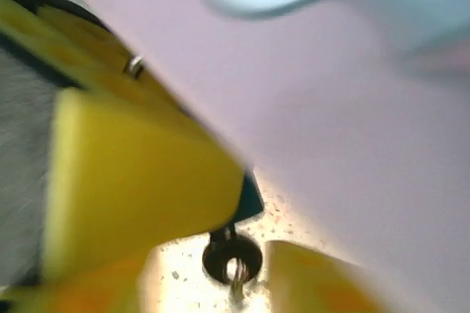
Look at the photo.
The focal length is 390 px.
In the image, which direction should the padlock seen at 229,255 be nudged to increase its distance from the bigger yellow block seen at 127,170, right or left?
right
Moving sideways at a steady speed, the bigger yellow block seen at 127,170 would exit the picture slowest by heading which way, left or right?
right
